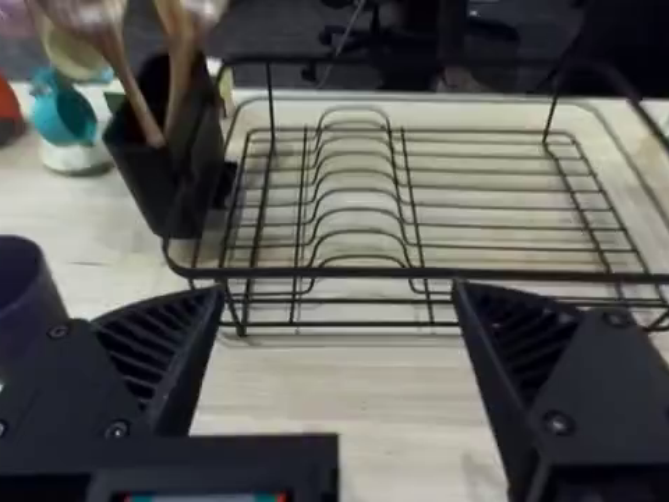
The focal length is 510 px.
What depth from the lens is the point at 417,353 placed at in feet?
1.316

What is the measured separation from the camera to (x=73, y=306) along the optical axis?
430 millimetres

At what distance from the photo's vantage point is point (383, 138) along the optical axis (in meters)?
0.599

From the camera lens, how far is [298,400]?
1.223ft

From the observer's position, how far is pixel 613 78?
51.2cm

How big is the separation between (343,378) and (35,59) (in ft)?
9.395

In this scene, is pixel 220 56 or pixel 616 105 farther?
pixel 220 56

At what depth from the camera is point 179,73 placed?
0.410 metres

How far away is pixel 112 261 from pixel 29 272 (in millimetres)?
109

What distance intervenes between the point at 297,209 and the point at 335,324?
5.79 inches

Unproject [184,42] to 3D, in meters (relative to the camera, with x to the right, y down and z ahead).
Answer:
(-0.119, -0.166, 0.403)

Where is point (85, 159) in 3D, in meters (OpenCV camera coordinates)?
(-0.267, -0.098, 0.544)

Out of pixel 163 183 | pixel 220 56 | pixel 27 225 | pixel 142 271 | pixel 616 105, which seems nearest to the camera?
pixel 163 183

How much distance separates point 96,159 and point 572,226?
49.5 cm

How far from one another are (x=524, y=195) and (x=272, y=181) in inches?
10.39

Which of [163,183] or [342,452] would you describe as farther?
[163,183]

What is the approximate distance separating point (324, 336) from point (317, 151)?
0.250 metres

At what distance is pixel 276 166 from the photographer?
560 mm

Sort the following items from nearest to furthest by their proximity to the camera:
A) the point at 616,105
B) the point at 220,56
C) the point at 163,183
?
the point at 163,183, the point at 616,105, the point at 220,56

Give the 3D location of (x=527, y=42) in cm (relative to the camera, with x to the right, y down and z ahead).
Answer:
(103.8, -112.4, 273.3)

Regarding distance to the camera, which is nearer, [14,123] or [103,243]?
[103,243]

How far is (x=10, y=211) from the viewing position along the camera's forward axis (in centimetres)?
51.0

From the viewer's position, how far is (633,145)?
592 mm
